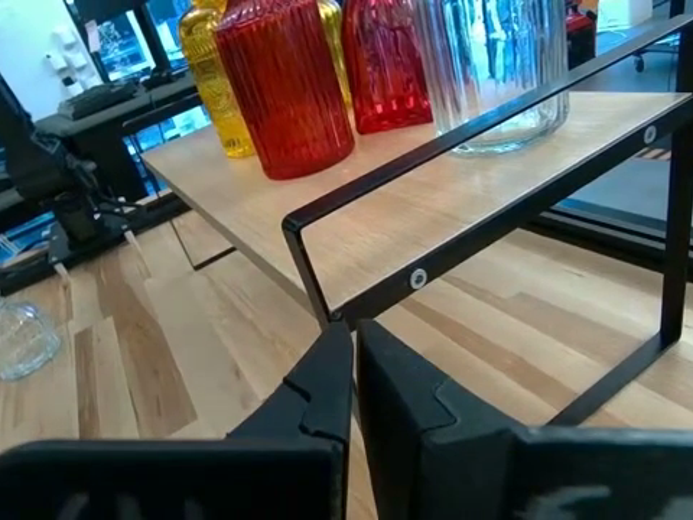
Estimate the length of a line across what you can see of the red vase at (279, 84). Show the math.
Real size ≈ 5.9 cm
Opposite edges: (236, 96), (334, 69)
Size in the image = √((334 − 236)² + (96 − 69)²) = 102 px
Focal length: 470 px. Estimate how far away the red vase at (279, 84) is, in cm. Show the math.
Distance = focal length × real size / size in the image = 470 × 5.9 / 102 = 27.2 cm
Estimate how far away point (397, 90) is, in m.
0.29
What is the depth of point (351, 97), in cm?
29.9
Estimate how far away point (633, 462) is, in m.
0.04
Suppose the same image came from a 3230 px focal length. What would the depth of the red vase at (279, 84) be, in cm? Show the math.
Distance = focal length × real size / size in the image = 3230 × 5.9 / 102 = 186.8 cm
